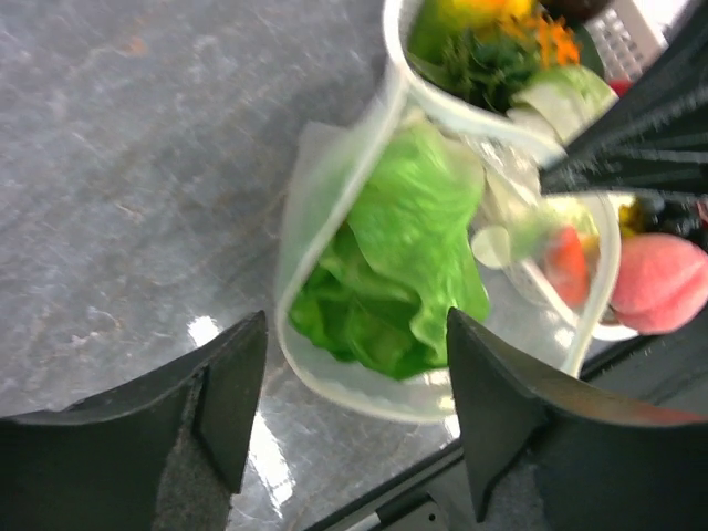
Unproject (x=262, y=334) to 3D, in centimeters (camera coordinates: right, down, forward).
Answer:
(-3.1, 2.1, 13.8)

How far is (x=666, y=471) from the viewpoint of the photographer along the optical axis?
0.155 ft

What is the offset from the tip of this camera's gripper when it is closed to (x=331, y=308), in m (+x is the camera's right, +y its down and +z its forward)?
(-0.012, 0.000, 0.051)

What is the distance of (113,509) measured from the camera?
6.2 cm

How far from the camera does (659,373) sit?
0.464m

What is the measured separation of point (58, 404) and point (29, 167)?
0.616 feet

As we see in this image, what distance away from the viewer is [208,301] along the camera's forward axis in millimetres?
364

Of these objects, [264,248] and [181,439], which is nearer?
[181,439]

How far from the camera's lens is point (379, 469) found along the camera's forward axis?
1.275ft

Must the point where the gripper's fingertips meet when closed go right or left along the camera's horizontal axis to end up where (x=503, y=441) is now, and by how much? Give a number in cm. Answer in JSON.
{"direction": "right", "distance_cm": 3.2}

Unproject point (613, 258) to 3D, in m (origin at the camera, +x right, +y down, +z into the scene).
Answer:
(0.125, -0.005, 0.213)

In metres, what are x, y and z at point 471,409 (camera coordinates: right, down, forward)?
(0.030, 0.038, 0.116)

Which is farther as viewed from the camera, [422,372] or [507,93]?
[507,93]

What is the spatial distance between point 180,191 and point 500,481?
0.345 metres

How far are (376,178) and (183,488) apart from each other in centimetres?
14.5

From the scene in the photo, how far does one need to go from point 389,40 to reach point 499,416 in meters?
0.307

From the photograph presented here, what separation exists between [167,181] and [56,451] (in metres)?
0.351

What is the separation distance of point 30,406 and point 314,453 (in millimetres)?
225

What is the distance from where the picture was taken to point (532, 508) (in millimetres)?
75

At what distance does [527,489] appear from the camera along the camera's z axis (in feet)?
0.255

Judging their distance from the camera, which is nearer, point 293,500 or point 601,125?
point 601,125

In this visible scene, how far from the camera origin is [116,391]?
0.082 m

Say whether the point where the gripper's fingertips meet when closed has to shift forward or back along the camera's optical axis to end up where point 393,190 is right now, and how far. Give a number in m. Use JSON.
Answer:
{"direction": "forward", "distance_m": 0.044}

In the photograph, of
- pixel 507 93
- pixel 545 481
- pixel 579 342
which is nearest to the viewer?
pixel 545 481

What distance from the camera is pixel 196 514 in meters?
0.086

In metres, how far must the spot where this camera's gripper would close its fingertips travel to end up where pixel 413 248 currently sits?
0.056

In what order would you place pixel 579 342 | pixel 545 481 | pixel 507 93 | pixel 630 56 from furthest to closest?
pixel 630 56 → pixel 507 93 → pixel 579 342 → pixel 545 481
